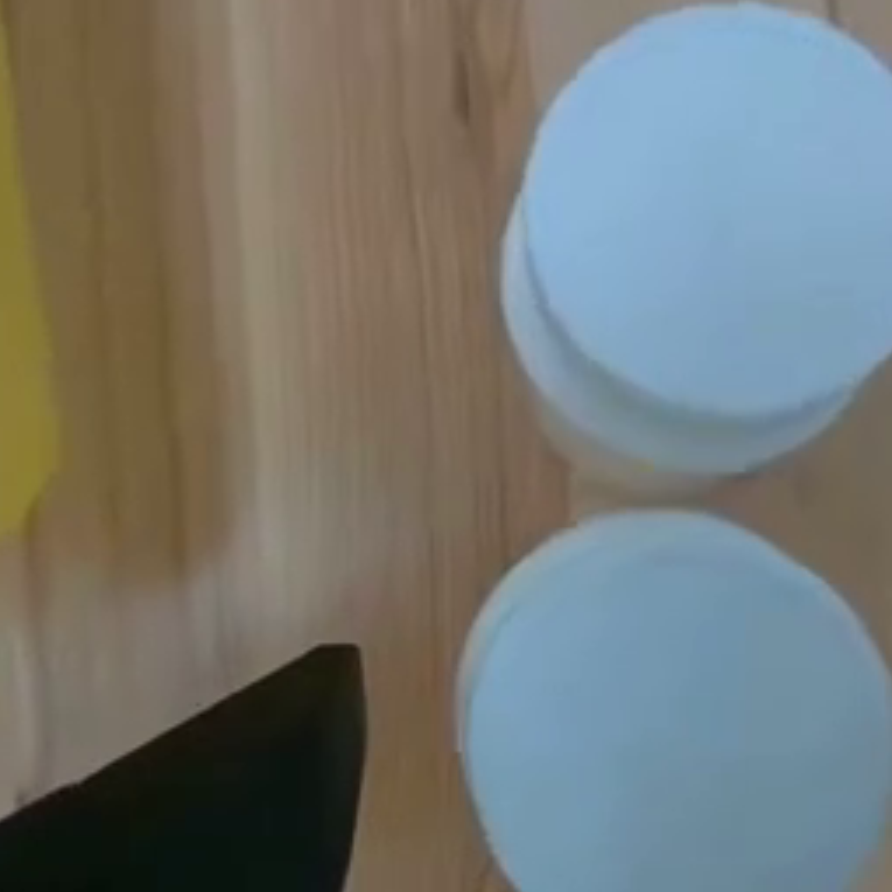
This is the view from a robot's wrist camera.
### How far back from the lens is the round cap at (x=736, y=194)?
9.3 centimeters

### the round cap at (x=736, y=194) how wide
3.5 centimeters

